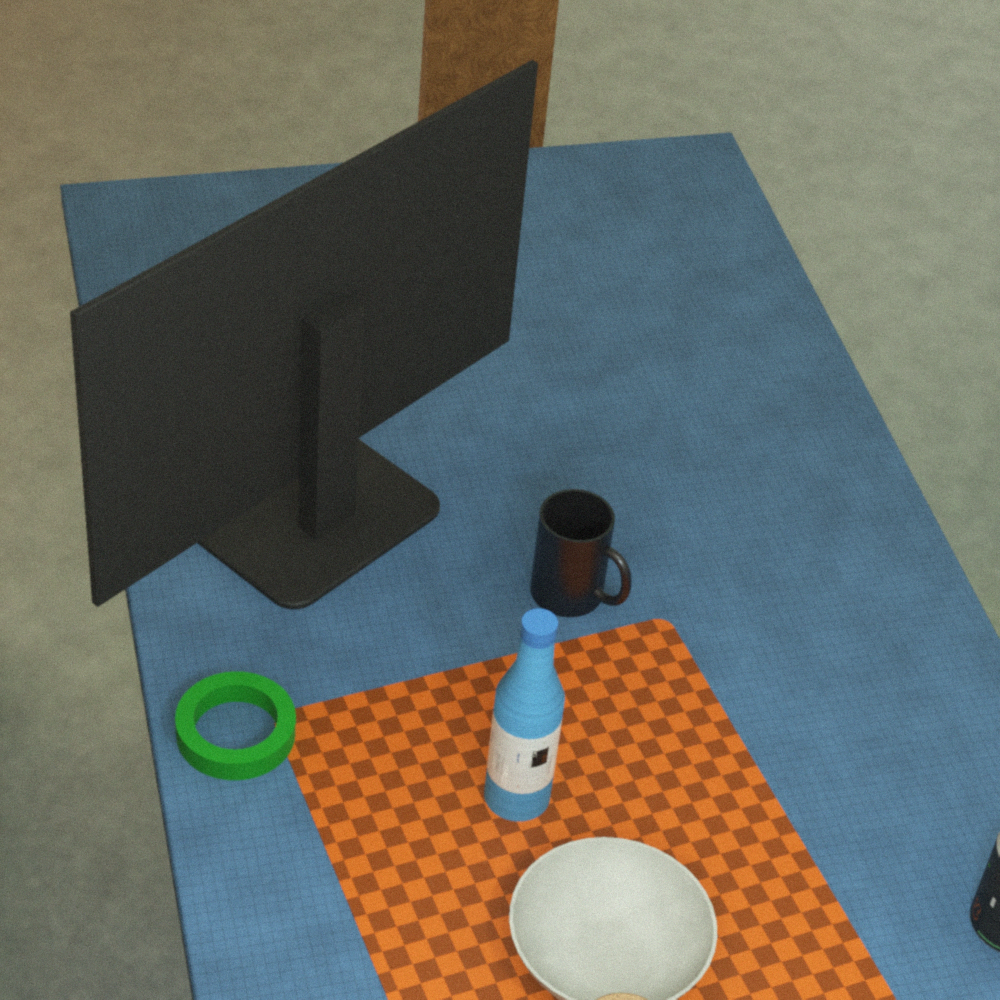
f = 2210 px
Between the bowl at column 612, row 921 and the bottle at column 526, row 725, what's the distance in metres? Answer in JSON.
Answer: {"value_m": 0.19}
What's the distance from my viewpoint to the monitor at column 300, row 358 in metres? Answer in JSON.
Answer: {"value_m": 2.04}
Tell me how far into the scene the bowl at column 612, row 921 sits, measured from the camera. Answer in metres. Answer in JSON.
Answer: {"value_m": 1.89}
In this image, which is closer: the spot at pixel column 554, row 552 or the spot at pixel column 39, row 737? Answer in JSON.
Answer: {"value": "spot at pixel column 554, row 552"}
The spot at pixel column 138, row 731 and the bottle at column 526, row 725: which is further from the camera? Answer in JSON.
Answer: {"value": "spot at pixel column 138, row 731"}
